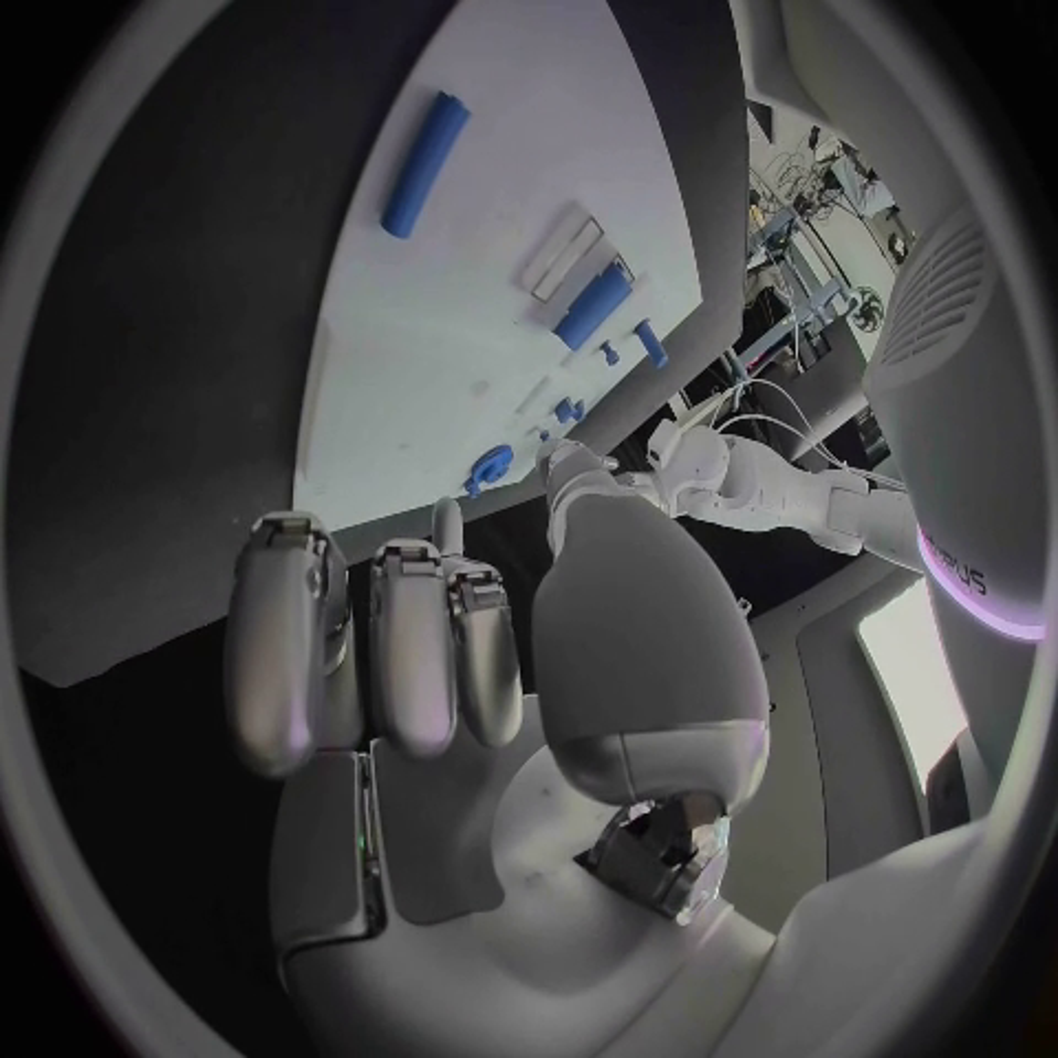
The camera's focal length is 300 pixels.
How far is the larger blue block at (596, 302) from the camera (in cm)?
19.7
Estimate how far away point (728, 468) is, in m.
0.365
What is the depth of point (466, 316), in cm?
16.7
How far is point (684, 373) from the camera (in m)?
0.556
